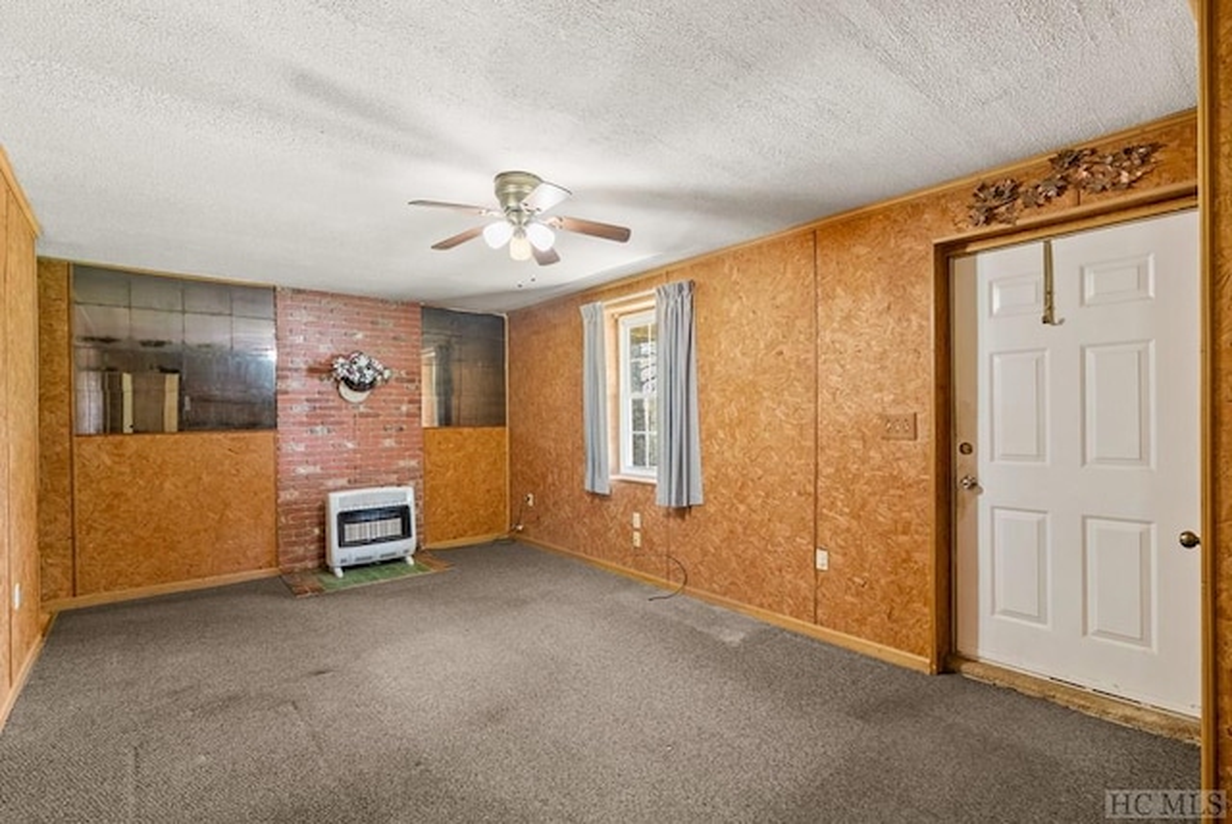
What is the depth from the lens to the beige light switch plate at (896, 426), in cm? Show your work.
Edge pixels: (880, 426), (917, 426)
Physical size across the view ~ 19.2 cm
Apparent size = 917 - 880 = 37 px
Focal length ~ 590 px
Depth = focal length * physical size / apparent size = 590 * 19.2 / 37 = 306.2 cm
